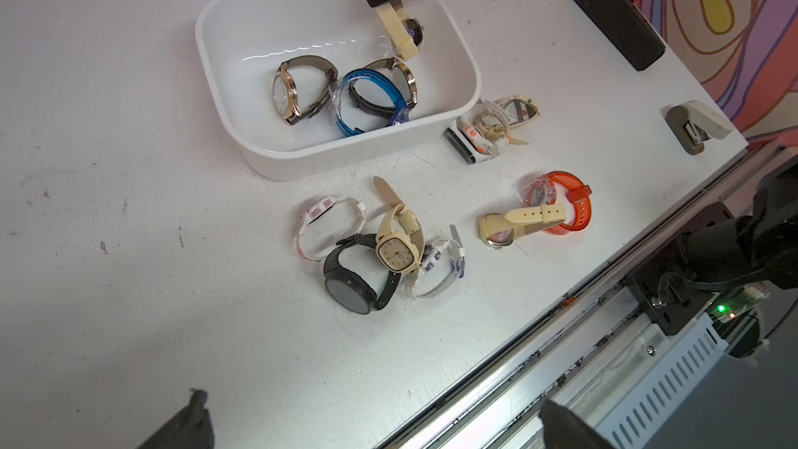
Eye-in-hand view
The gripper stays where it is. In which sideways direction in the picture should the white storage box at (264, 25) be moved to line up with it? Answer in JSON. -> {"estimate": "right"}
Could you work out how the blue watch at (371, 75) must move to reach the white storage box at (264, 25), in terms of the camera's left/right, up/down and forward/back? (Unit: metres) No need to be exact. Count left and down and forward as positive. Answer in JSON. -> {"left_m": 0.10, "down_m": -0.04, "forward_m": -0.02}
